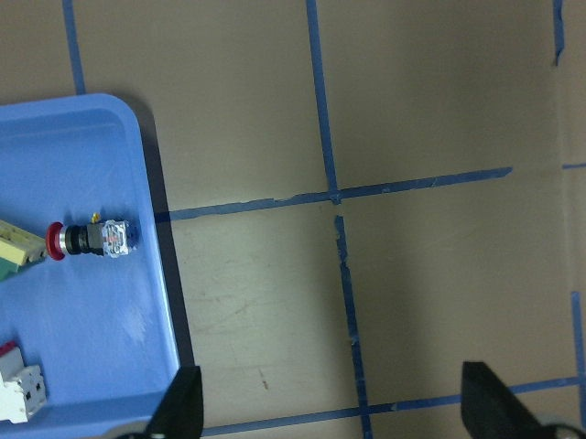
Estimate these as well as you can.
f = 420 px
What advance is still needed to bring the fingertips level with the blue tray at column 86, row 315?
roughly 0.279 meters

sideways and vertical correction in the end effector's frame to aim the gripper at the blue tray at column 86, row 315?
0.235 meters to the left / 0.075 meters down

